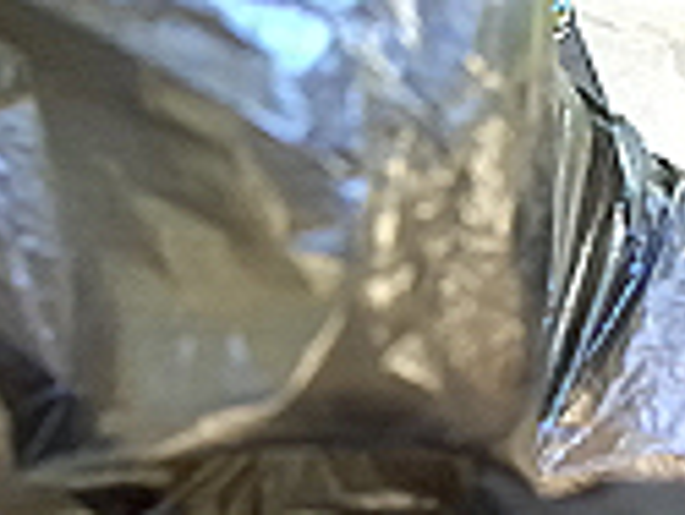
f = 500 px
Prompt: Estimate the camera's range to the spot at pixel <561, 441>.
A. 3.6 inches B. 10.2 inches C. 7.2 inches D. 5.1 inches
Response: D. 5.1 inches

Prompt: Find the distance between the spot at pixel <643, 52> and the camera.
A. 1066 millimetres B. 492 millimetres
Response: A. 1066 millimetres

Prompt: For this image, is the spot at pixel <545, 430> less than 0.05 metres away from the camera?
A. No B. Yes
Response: A. No

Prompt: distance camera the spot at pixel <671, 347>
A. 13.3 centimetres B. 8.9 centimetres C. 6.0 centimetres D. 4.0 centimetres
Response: A. 13.3 centimetres

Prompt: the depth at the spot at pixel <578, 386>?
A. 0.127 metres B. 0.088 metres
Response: A. 0.127 metres

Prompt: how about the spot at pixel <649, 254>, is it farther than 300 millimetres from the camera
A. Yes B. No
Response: B. No

